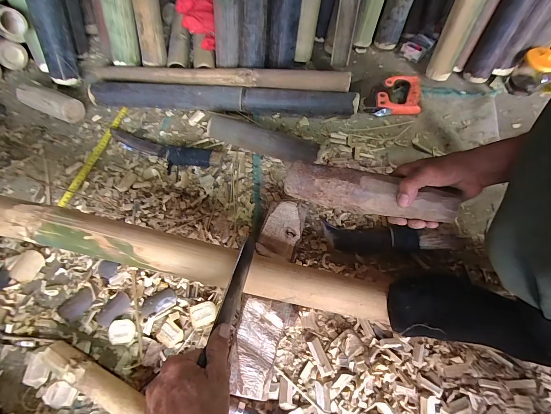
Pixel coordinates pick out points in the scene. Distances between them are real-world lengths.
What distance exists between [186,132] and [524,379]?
79.8cm

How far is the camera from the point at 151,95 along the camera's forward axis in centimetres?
65.8

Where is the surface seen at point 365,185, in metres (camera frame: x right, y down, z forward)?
(0.132, -0.031, 0.401)

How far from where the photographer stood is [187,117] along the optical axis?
0.68 metres

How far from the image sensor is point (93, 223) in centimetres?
41.8

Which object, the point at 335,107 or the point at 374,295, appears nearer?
the point at 374,295

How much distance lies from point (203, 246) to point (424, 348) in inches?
15.80

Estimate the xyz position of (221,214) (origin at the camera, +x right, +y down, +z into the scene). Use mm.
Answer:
(-113, 16, 567)

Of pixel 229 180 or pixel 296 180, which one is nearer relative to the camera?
pixel 296 180

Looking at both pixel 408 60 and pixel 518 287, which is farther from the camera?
pixel 408 60

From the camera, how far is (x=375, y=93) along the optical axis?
0.69m

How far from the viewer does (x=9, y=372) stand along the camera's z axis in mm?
449

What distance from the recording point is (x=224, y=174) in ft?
2.01

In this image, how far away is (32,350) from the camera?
459 millimetres

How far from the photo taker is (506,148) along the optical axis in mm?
354

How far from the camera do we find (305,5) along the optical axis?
0.64 m

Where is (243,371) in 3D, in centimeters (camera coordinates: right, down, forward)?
(-4.5, 23.6, 39.2)

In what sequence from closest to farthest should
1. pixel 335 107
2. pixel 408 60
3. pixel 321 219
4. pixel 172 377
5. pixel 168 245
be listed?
pixel 172 377 < pixel 168 245 < pixel 321 219 < pixel 335 107 < pixel 408 60

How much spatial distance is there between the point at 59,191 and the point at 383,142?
2.425 ft

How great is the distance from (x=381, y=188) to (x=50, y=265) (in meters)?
0.62

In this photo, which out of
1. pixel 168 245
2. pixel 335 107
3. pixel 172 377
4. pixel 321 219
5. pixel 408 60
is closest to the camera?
pixel 172 377

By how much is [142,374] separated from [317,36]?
0.90 metres

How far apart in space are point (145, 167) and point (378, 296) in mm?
547
